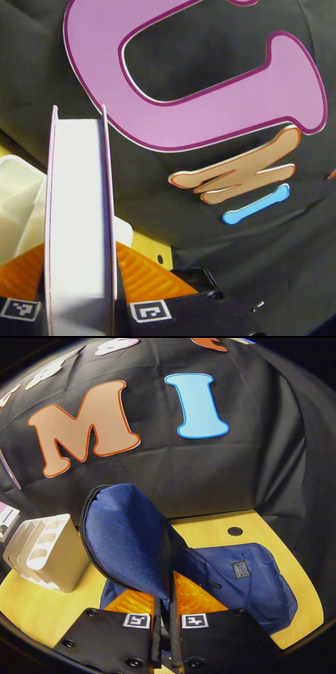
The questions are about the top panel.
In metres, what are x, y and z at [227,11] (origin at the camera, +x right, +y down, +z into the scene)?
(0.105, -0.221, 0.229)

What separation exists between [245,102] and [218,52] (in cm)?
8.9

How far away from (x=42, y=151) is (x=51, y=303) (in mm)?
489

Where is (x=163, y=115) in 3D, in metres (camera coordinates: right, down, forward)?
(-0.003, -0.084, 0.316)

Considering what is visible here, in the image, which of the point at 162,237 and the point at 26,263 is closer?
the point at 26,263

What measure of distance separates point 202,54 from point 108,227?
0.28m

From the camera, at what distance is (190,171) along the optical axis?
0.53 meters

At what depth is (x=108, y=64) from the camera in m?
0.28

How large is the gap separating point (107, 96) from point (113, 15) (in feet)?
0.46

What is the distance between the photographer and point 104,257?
0.10 meters

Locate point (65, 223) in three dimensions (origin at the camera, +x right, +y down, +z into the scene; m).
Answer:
(-0.051, 0.034, 0.106)

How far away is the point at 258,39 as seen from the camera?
253mm

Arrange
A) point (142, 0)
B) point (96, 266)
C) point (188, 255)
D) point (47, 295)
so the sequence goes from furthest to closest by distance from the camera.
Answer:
point (188, 255) > point (142, 0) > point (96, 266) > point (47, 295)

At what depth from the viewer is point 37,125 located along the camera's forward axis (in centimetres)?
40.1

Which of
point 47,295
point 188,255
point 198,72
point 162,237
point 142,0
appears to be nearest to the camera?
point 47,295

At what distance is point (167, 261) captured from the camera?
3.628 feet

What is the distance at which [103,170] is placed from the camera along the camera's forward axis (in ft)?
0.41

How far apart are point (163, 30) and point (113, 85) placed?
12.0 centimetres

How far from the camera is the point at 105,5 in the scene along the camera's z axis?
0.716 ft

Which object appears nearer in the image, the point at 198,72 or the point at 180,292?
the point at 180,292

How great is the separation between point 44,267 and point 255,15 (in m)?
0.36

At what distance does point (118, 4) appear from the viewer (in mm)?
219

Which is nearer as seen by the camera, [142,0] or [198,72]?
[142,0]
